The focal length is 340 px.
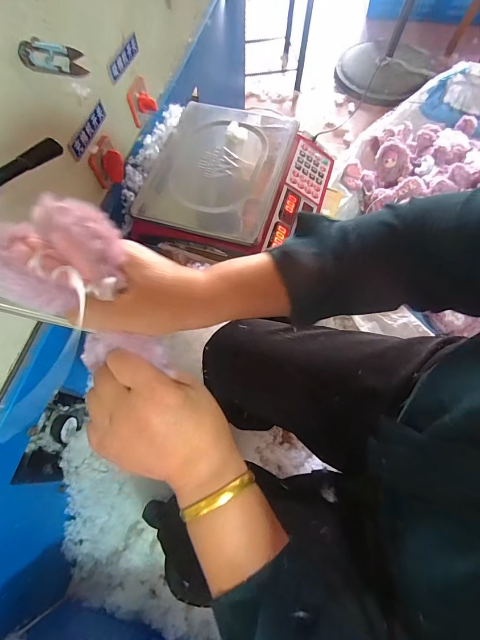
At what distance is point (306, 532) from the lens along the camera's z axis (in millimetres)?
391

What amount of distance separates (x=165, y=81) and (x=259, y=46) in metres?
1.129

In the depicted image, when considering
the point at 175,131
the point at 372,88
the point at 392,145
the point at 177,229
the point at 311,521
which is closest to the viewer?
the point at 311,521

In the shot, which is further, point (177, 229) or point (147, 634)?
point (147, 634)

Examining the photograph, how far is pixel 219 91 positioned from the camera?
1.433 meters

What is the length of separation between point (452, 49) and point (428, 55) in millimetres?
154

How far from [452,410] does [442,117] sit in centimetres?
166.3

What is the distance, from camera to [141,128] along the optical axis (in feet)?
2.044

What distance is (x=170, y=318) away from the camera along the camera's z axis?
24.9 centimetres

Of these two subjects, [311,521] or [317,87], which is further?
[317,87]

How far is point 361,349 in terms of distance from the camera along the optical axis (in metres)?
0.439

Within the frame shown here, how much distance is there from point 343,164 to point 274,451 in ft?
3.063

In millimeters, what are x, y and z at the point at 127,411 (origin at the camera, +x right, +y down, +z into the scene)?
(-81, 65, 242)

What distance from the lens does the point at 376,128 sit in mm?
1236

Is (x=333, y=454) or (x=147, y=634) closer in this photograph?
(x=333, y=454)

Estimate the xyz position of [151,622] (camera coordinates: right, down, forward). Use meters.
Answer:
(-0.183, 0.625, 0.698)

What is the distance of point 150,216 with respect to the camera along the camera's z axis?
559 mm

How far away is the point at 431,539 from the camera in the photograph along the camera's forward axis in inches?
8.05

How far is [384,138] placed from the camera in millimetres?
1167

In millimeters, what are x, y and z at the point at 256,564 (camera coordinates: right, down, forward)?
(12, 169, 234)

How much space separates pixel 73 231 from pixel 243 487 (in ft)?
0.711

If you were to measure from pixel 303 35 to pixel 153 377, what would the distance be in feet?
5.440

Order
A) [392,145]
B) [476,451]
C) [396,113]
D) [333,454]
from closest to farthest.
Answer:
1. [476,451]
2. [333,454]
3. [392,145]
4. [396,113]
